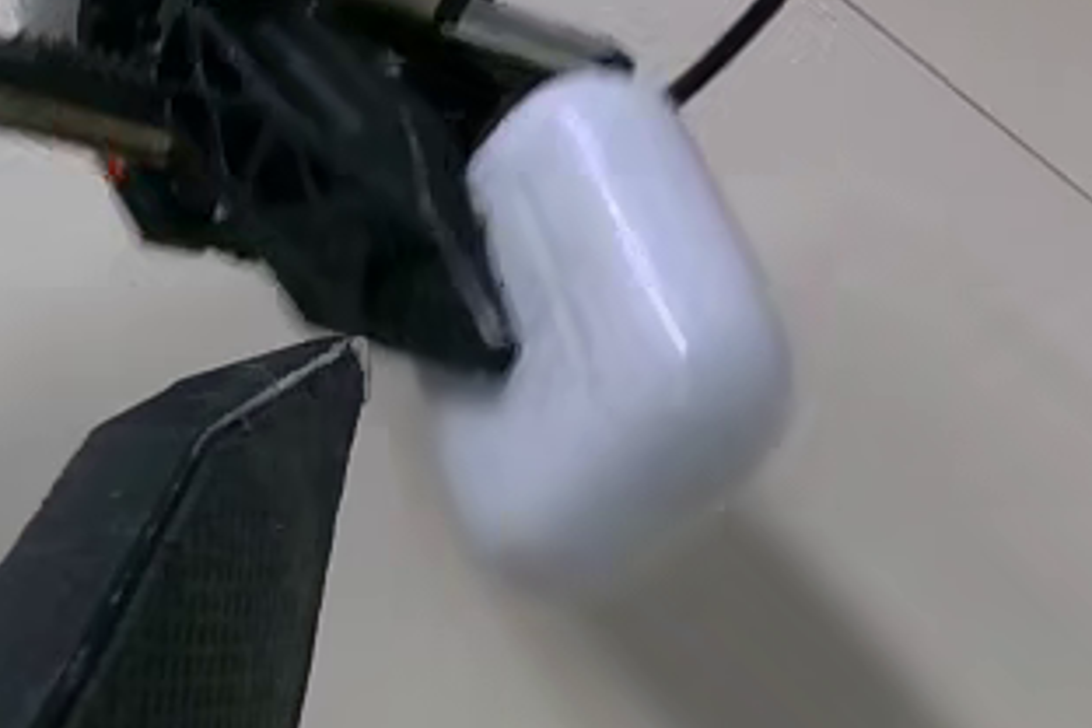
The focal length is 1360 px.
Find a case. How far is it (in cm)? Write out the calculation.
Pixel: (614, 316)
Endpoints: (435, 407), (743, 241)
Size in pixels = √((743 - 435)² + (407 - 241)²) = 350 px
Real size ≈ 3.7 cm
Distance from the camera = focal length · real size / size in pixels = 1360 · 3.7 / 350 = 14.4 cm
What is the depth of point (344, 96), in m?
0.158
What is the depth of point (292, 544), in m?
0.087
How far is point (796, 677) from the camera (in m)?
0.276
